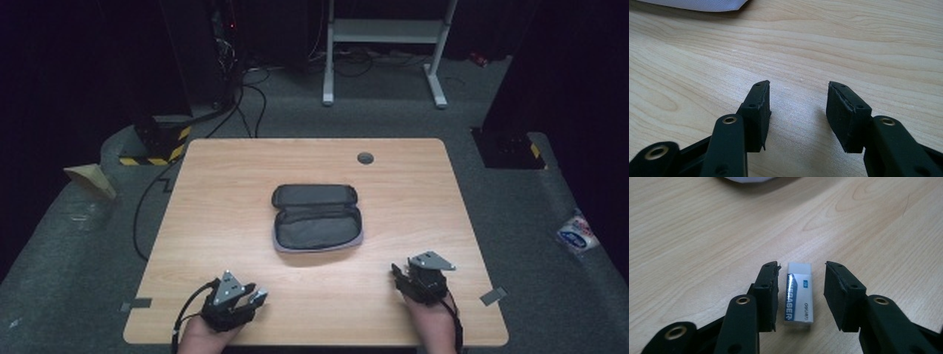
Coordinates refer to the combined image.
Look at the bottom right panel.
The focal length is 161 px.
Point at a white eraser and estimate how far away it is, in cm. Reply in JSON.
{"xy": [798, 292], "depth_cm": 11.0}
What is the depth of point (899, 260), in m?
0.14
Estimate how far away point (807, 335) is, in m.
0.10
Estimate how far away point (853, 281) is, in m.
0.07
